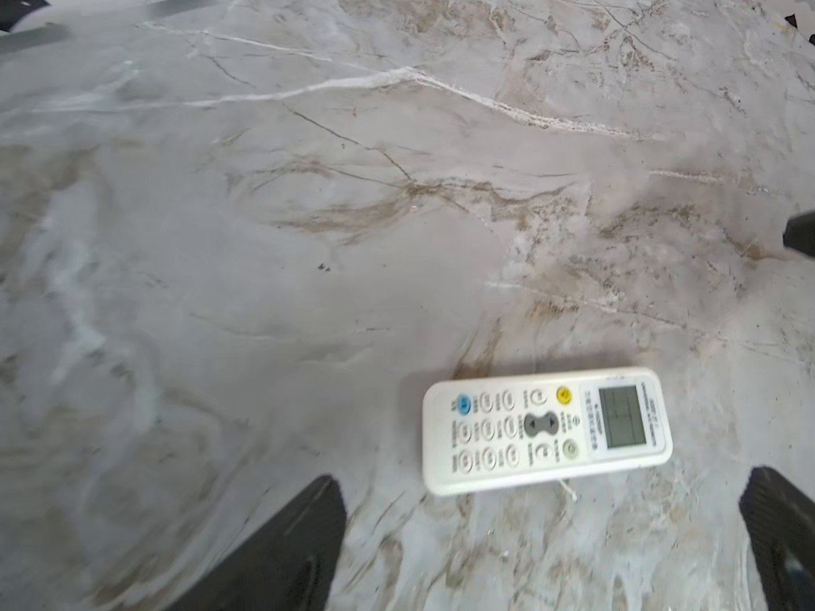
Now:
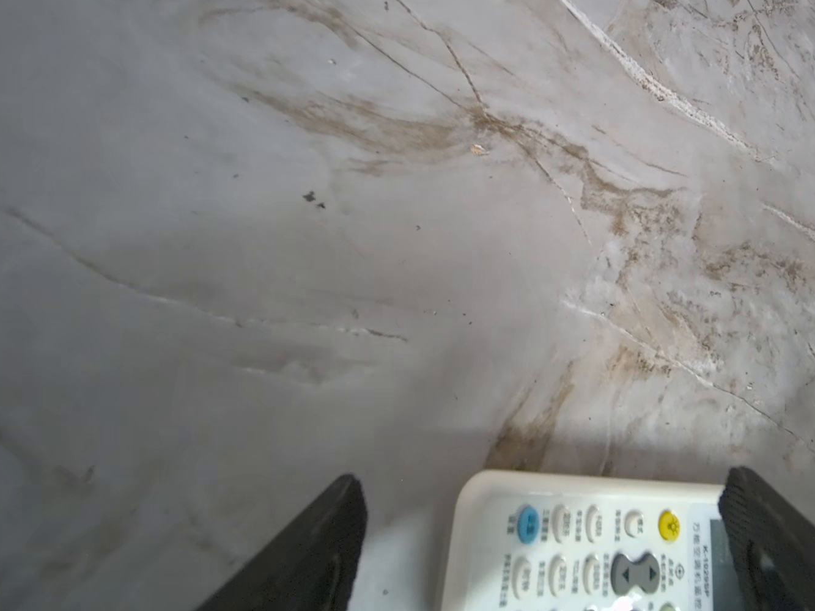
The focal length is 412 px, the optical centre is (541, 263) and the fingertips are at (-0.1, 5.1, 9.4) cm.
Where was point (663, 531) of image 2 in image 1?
[560, 398]
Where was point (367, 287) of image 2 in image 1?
[360, 306]
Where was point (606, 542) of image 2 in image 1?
[518, 409]
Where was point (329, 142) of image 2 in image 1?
[326, 234]
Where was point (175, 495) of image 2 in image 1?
[285, 426]
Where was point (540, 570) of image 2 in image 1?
[475, 427]
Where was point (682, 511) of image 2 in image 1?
[574, 386]
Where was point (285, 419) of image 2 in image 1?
[330, 382]
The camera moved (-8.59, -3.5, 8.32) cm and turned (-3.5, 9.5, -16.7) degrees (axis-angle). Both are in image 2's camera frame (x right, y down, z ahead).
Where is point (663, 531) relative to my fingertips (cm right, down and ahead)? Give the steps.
In image 1: (560, 398)
Lens distortion: small
Corrected for the turn = (560, 398) rotated by (3.5, -9.5, 16.7) degrees = (457, 362)
Disparity in x = 457 - 663 = -206 px
Pixels from centre = 457 - 541 = -84 px
Depth = (focal length * move right - pixels from centre * move ahead) / disparity = (412 * (-8.59) - (-84) * 8.32) / (-206) = (-3539.08 - (-698.88)) / (-206) = -2840.2 / (-206) = 13.8 cm
Right of the camera: about 4.1 cm
Down from the camera: about 8.4 cm
From the fingertips = (right, down, depth) - fingertips = (4.1, 8.4, 13.8) - (-0.1, 5.1, 9.4) = (4.2, 3.3, 4.4) cm
Between the fingers? no
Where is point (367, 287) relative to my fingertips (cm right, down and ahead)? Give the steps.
In image 1: (360, 306)
Lens distortion: small
Corrected for the turn = (360, 306) rotated by (3.5, -9.5, 16.7) degrees = (271, 215)
Disparity in x = 271 - 367 = -96 px
Pixels from centre = 271 - 541 = -270 px
Depth = (focal length * move right - pixels from centre * move ahead) / disparity = (412 * (-8.59) - (-270) * 8.32) / (-96) = (-3539.08 - (-2246.4)) / (-96) = -1292.68 / (-96) = 13.5 cm
Right of the camera = (x - centre x) * depth / focal length = (367 - 541) * 13.5 / 412 = -5.7 cm
Down from the camera = (y - centre y) * depth / focal length = (287 - 263) * 13.5 / 412 = 0.8 cm
From the fingertips = (right, down, depth) - fingertips = (-5.7, 0.8, 13.5) - (-0.1, 5.1, 9.4) = (-5.6, -4.3, 4.1) cm
Between the fingers? no
